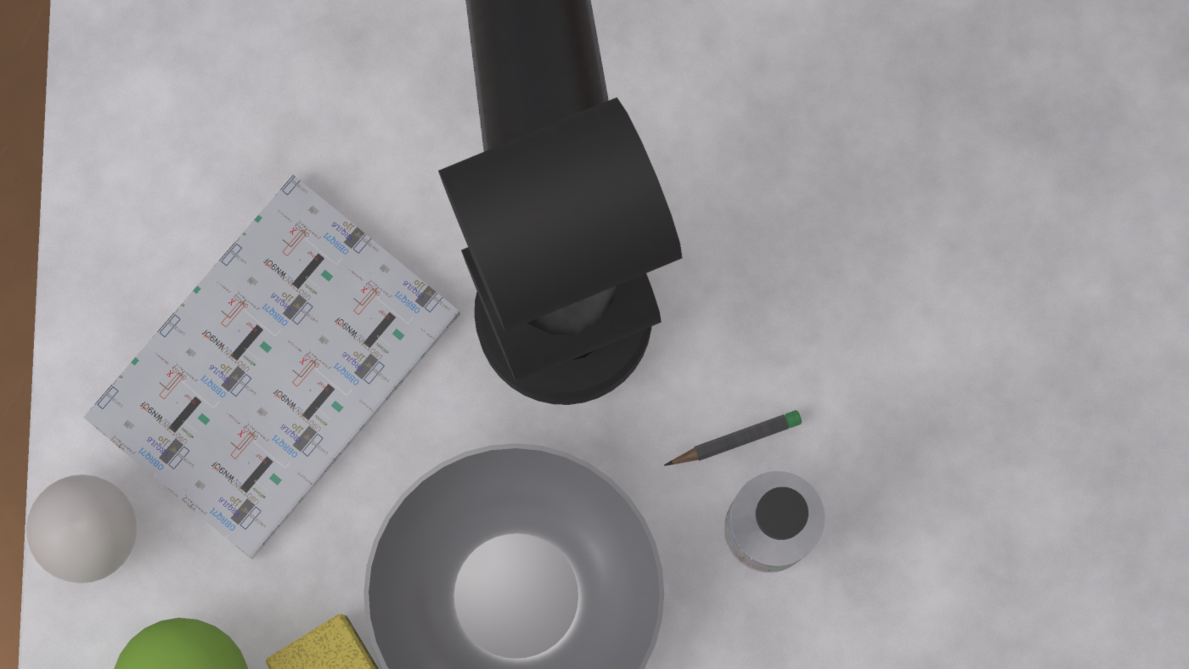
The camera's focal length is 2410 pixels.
How far away from the viewer does point (1096, 651) sit in centimeters?
Answer: about 151 cm
Is the book at (272, 366) set back farther from the camera than point (8, 479)? Answer yes or no.
Answer: no
I'd like the distance from the camera to point (356, 255). In centimeters, please.
Answer: about 153 cm
In this image, which is closer: the bottle at (774, 521) or point (25, 390)?
Answer: the bottle at (774, 521)
Can you tell how far the bowl at (514, 568) is from the camera in centimeters?
Answer: about 151 cm
